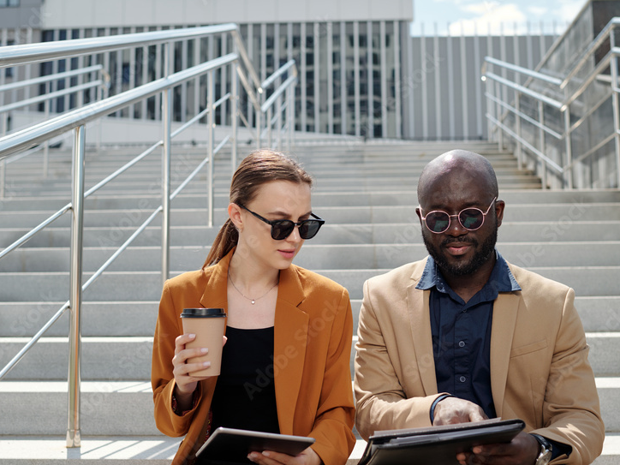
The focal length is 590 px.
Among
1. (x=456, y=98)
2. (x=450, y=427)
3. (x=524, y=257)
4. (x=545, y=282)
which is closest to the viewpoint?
(x=450, y=427)

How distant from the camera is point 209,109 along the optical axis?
3.78m

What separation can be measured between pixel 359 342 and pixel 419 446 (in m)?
0.55

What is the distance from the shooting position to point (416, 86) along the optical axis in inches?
625

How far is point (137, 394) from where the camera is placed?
7.14ft

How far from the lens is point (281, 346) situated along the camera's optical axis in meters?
1.59

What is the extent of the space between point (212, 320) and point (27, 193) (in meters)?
4.46

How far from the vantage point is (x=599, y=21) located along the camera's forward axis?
500cm

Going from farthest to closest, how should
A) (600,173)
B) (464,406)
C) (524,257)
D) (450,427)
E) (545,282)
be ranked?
(600,173), (524,257), (545,282), (464,406), (450,427)

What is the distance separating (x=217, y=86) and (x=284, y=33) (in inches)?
97.5

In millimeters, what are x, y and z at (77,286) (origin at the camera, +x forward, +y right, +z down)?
(2004, -781, 182)

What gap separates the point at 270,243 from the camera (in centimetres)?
165

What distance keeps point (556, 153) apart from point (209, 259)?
4.67 metres

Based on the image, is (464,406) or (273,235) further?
(273,235)

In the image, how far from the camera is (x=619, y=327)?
2636 mm

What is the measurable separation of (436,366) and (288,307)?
1.45 ft

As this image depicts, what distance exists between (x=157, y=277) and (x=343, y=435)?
1.75 meters

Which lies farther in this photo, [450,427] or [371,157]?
[371,157]

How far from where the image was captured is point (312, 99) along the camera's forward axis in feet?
53.2

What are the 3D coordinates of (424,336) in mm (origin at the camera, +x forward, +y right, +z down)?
(1598, 315, 288)

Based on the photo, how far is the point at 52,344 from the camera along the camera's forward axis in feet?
8.15

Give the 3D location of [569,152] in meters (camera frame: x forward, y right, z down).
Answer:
(5.16, 2.33, -0.71)
